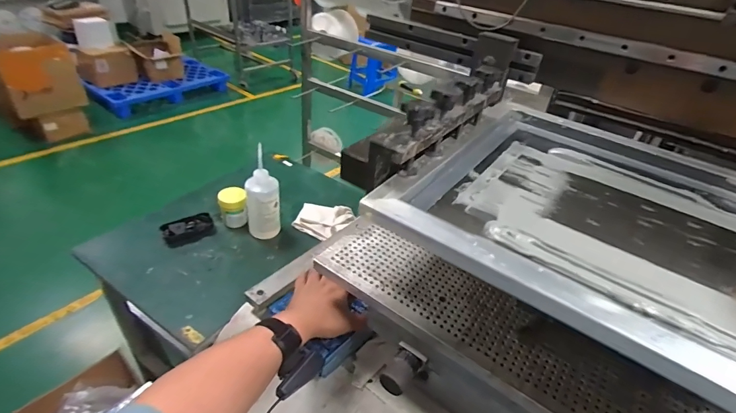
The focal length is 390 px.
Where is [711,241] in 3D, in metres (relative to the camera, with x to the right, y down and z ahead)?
(0.379, 0.039, 0.426)

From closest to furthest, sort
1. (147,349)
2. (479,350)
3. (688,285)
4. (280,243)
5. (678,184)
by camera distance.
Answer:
(688,285), (479,350), (678,184), (280,243), (147,349)

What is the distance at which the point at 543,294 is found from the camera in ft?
1.05

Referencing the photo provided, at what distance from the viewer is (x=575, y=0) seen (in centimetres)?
58.0

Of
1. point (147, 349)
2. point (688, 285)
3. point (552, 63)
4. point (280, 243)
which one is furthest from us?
point (147, 349)

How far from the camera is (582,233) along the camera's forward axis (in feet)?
1.40

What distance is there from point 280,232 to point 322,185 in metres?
0.29

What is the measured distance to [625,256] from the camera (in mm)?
400

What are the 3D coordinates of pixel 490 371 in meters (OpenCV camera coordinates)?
(0.141, 0.189, 0.442)

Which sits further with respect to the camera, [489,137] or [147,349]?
[147,349]

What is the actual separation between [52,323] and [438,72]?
1.91 metres

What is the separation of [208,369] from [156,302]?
15.29 inches

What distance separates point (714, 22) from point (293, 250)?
2.656ft

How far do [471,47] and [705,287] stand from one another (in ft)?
1.68

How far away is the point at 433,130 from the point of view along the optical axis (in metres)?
0.44

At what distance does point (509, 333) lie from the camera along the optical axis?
487 millimetres

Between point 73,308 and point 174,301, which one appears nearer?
point 174,301

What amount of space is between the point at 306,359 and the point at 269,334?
0.07 meters

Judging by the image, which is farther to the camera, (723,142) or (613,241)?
(723,142)

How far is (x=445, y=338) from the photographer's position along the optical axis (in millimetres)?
476

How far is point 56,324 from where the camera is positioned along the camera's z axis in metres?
1.66

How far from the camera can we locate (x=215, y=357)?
0.45m

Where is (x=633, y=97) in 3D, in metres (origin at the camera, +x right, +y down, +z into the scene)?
(0.418, -0.171, 0.608)
